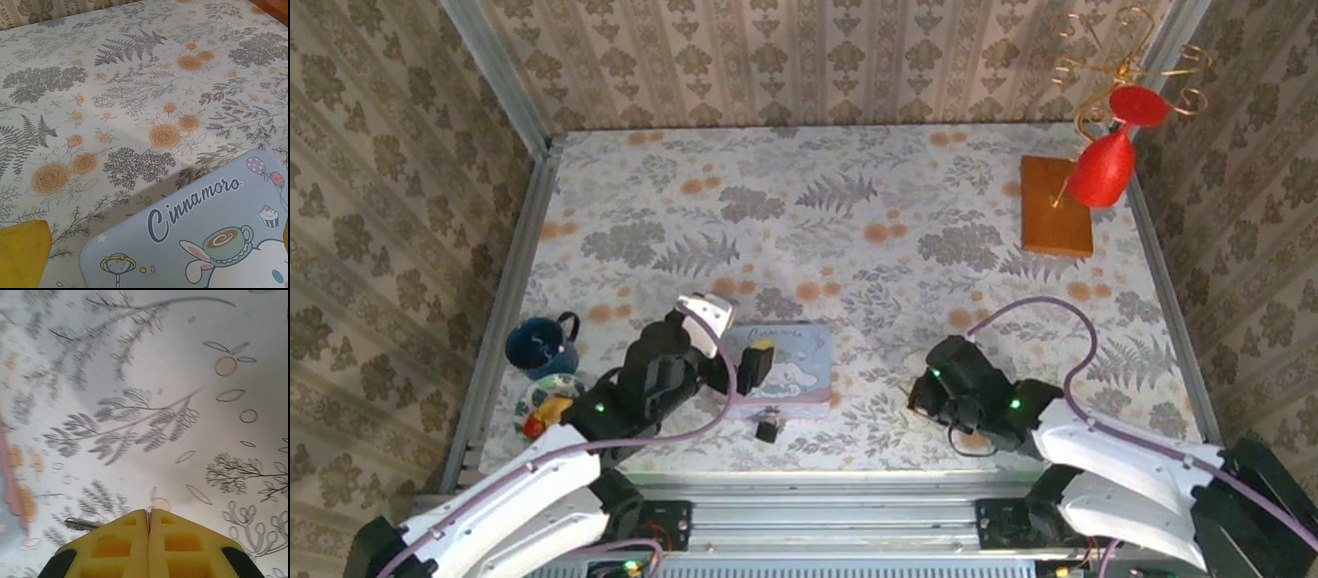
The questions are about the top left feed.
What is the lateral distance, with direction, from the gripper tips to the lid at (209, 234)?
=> 1.2 inches right
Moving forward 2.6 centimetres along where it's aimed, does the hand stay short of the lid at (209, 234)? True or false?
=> True
